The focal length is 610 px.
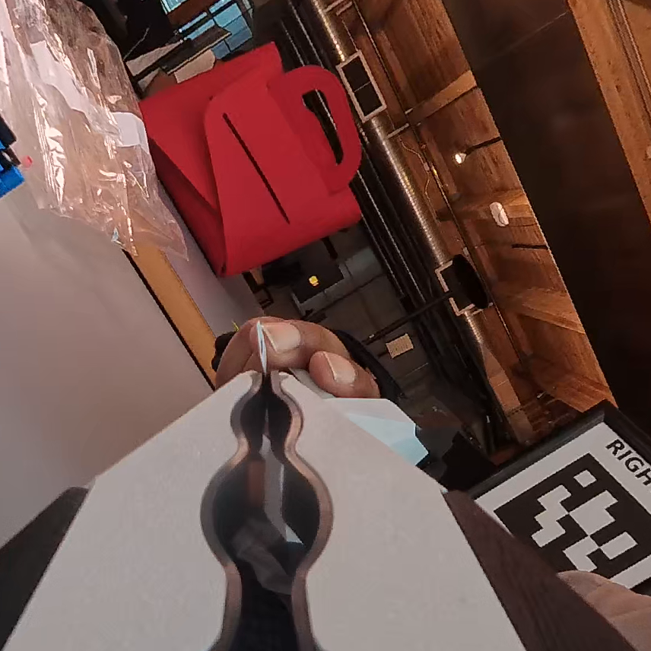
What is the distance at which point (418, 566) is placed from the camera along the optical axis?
8.0 cm

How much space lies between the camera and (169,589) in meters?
0.072

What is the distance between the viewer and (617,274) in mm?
4214

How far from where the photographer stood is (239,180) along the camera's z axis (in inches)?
38.91

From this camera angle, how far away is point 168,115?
38.97 inches

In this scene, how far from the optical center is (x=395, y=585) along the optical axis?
7.6cm

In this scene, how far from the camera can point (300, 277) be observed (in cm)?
453.0
